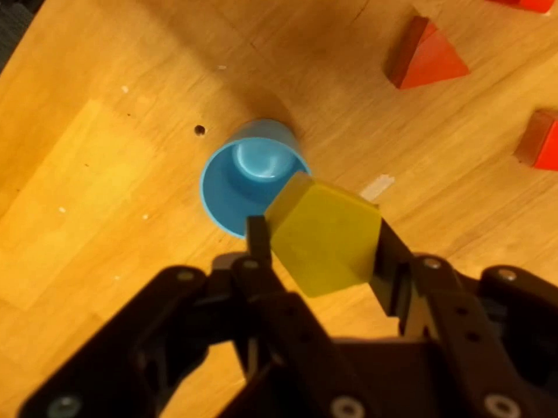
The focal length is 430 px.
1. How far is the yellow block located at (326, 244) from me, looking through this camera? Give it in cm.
Roughly 15.5 cm
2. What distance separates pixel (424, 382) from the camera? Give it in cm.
Roughly 8.8 cm
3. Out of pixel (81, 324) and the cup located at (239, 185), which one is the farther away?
Pixel (81, 324)
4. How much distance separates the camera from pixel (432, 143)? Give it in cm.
Roughly 36.1 cm
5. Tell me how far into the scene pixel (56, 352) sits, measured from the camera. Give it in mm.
Roughly 513 mm
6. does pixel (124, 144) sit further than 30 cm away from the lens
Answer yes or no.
Yes
